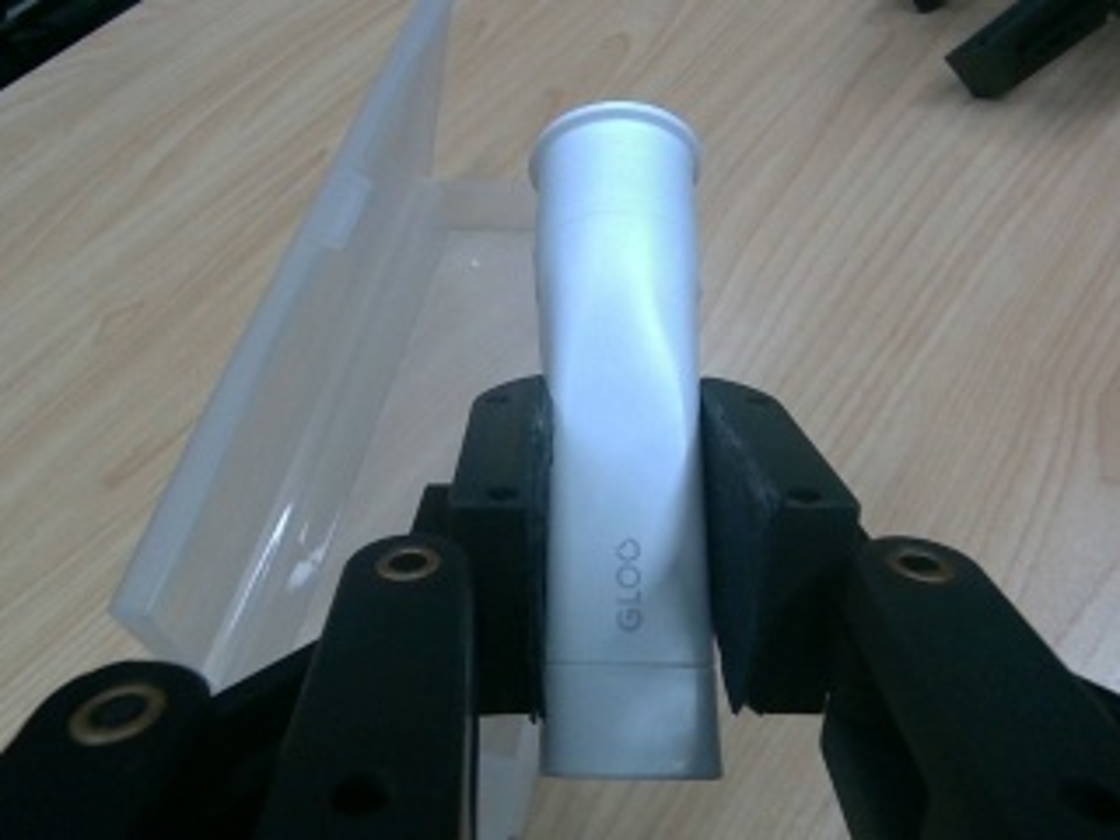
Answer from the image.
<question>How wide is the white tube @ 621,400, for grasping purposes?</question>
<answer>18 millimetres</answer>
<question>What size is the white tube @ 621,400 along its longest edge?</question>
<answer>92 millimetres</answer>
